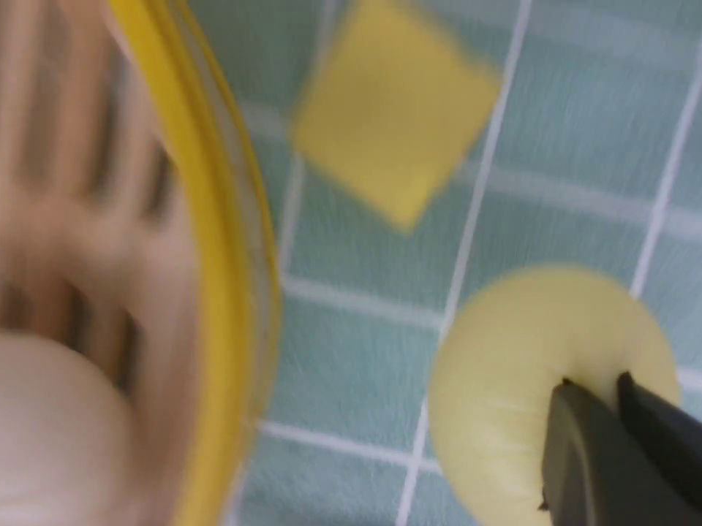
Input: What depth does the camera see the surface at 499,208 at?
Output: 186 mm
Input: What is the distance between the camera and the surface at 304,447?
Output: 191 mm
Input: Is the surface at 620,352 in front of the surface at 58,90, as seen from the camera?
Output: yes
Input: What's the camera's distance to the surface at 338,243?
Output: 186 mm
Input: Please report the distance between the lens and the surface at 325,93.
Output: 145 mm
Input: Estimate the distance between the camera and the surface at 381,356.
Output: 190 mm
